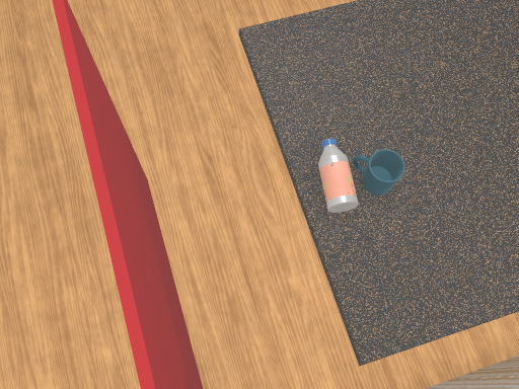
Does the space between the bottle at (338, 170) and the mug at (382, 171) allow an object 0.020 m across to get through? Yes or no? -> no
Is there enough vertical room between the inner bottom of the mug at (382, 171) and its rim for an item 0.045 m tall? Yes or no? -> yes
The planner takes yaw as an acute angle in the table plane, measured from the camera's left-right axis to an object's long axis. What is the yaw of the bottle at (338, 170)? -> 81 deg
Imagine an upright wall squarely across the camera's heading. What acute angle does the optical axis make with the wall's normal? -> 70 deg
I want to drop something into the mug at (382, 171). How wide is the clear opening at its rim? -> 0.067 m
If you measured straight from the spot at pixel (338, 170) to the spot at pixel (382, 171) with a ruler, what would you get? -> 0.124 m
